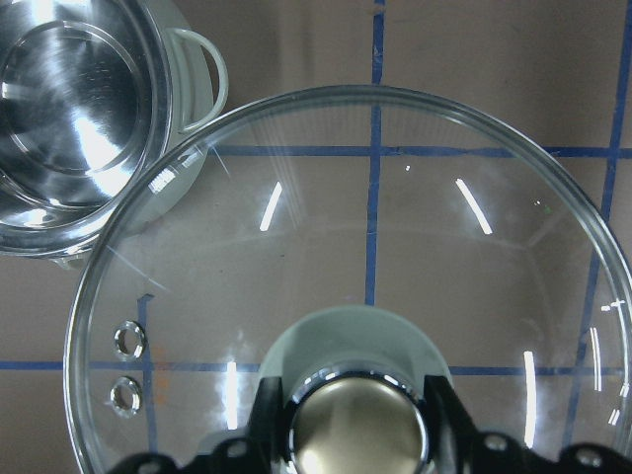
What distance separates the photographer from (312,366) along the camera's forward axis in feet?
0.479

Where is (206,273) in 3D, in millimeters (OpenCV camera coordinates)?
(-110, 35, 453)

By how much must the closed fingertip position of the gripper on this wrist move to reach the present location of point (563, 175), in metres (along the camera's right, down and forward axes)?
(0.094, -0.084, 0.038)

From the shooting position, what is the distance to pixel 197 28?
0.431 meters

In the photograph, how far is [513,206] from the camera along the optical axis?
409 mm

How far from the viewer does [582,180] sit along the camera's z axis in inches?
17.92

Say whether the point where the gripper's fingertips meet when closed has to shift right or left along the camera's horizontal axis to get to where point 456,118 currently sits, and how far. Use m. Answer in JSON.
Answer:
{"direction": "right", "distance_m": 0.048}

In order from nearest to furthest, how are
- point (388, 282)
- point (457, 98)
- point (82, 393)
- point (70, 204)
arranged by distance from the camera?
point (82, 393) → point (70, 204) → point (457, 98) → point (388, 282)

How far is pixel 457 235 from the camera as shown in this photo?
1.502ft

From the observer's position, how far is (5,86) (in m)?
0.402

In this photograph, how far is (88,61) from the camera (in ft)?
1.314

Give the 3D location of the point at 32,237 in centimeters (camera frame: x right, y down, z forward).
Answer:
(-22.2, 0.0, 35.5)

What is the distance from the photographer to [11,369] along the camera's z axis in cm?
50.8

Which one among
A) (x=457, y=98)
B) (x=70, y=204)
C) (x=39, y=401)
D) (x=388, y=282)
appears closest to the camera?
(x=70, y=204)

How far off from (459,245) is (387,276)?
0.259ft

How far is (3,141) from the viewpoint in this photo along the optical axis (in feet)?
1.321

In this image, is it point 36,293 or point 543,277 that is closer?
point 543,277

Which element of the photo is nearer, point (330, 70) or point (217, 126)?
point (217, 126)

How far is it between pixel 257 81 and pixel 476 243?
0.267 meters

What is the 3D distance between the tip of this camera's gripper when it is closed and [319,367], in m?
0.027

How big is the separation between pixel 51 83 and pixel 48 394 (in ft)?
1.109

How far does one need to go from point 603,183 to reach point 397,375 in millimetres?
421

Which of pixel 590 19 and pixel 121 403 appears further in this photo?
pixel 590 19

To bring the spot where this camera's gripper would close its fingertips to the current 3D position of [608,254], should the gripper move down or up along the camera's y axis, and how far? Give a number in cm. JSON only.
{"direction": "up", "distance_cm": 5.0}

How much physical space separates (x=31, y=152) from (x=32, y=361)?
24.1 centimetres

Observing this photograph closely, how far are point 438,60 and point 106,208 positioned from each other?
322mm

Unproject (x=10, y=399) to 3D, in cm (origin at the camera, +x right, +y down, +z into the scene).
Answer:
(-34.8, 18.4, 51.6)
